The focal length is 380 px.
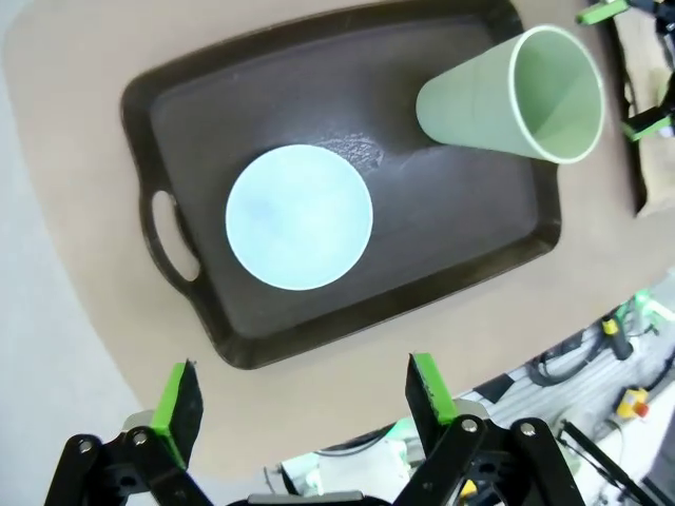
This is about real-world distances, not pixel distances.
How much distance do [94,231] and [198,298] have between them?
0.12 m

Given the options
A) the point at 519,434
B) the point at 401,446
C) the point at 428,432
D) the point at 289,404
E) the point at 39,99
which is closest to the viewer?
the point at 519,434

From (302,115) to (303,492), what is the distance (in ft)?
2.05

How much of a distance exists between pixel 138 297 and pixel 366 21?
1.112ft

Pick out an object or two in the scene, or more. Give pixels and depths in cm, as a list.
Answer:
- blue bowl (300,216): 29.5 cm
- tray (464,220): 37.7 cm

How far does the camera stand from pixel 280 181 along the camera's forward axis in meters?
0.28

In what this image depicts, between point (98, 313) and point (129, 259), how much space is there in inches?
2.82

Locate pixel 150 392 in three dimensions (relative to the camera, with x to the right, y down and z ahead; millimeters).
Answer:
(-199, 146, 376)

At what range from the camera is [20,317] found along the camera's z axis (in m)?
0.80

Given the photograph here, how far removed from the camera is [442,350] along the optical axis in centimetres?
42.5

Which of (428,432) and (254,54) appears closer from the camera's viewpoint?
(428,432)

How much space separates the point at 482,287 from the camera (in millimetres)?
411

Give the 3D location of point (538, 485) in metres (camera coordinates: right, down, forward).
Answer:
(0.052, 0.056, 0.073)

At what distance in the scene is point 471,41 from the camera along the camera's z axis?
32.3 centimetres

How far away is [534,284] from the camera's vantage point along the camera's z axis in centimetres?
42.5

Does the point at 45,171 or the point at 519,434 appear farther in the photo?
the point at 45,171

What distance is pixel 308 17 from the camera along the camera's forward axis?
0.905ft

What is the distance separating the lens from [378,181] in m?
0.35
